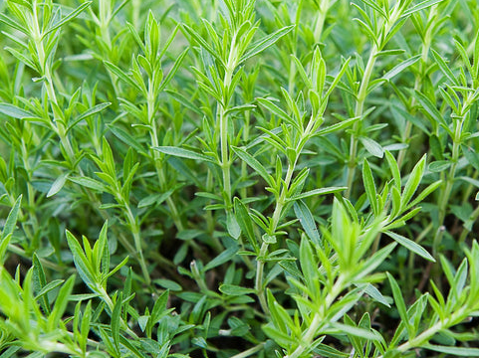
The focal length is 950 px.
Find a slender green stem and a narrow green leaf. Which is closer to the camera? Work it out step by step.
Slender green stem: at (358, 115), depth ≈ 29.8 cm
Narrow green leaf: at (459, 351), depth ≈ 26.8 cm
Comparison: 26.8 < 29.8
Closer to the camera: narrow green leaf
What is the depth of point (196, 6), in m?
0.34
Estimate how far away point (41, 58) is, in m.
0.29
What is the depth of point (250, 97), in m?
0.31
